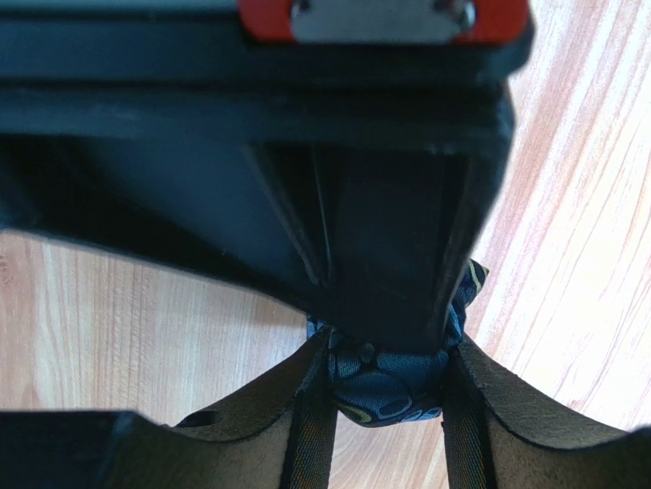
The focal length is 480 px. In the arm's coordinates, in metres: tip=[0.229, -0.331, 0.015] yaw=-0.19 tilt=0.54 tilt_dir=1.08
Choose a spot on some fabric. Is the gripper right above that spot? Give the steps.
Fabric: pixel (384, 380)
Where the gripper would land: (390, 329)
Offset right in the image ≈ -0.007 m
Offset up in the image ≈ 0.003 m
Image right, in the arm's axes = (cos(yaw), sin(yaw)) = (cos(-0.19), sin(-0.19)) = (0.982, -0.189)
Image up, in the arm's axes = (-sin(yaw), cos(yaw)) = (0.189, 0.982)
Move = offset right × image right + offset up × image up = -0.007 × (0.982, -0.189) + 0.003 × (0.189, 0.982) = (-0.006, 0.004) m
Target = tip + move = (0.229, -0.331) + (-0.006, 0.004) = (0.223, -0.327) m
Distance to move = √((-0.006)² + 0.004²) = 0.007 m
Lined up (within 0.02 m)? 0.007 < 0.02, so yes
